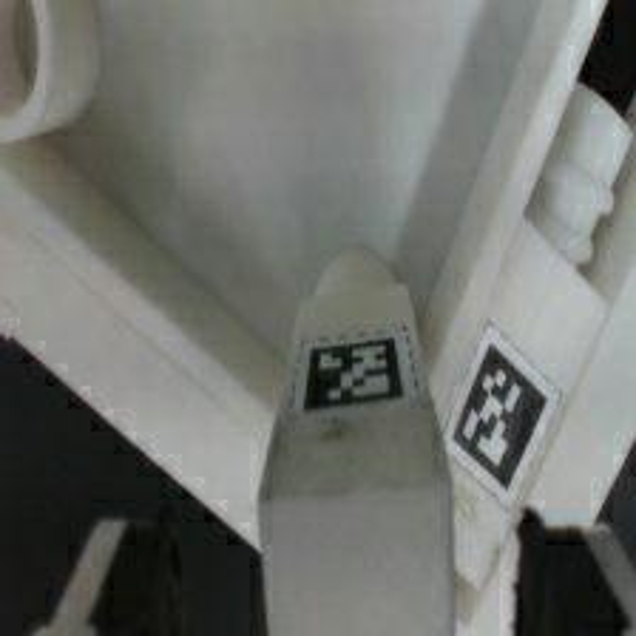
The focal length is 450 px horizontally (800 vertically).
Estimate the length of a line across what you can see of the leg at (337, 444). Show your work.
Actual size ≈ 2.9 cm
Opposite edges: (273, 444), (441, 444)
Size in the image = 441 - 273 = 168 px
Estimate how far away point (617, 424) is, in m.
0.131
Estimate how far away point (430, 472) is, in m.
0.070
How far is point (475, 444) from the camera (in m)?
0.136
